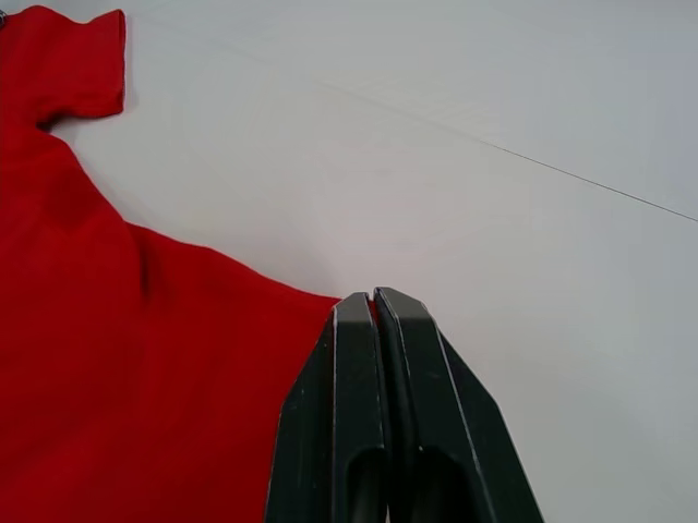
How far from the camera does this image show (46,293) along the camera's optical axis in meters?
0.17

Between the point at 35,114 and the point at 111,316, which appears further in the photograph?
the point at 35,114

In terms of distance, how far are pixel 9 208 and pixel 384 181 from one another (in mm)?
182

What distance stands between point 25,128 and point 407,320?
273 millimetres

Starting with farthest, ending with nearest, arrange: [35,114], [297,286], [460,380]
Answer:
[35,114], [297,286], [460,380]

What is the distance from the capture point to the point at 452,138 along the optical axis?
201mm

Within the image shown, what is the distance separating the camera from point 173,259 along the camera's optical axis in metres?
0.17

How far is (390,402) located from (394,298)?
0.03 metres

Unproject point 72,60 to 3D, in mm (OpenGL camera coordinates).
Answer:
(-187, 133, -284)

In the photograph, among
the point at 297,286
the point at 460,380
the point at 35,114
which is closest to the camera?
the point at 460,380

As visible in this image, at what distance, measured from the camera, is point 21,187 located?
0.21m

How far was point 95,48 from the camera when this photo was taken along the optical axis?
0.29 m

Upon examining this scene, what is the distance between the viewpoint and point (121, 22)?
1.039ft

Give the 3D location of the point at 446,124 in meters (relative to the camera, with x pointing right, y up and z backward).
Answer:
(0.047, 0.065, -0.207)

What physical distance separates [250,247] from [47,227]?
0.10m

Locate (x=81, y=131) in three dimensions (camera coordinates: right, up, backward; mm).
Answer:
(-162, 77, -255)

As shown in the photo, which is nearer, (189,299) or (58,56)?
(189,299)

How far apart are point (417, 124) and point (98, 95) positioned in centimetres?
20.1

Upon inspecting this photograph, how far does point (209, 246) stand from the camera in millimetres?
179

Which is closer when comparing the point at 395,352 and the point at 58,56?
the point at 395,352

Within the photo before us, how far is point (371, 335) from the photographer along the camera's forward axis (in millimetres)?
72

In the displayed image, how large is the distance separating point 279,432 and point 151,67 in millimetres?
303

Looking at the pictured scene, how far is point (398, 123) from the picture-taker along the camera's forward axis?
21.3cm
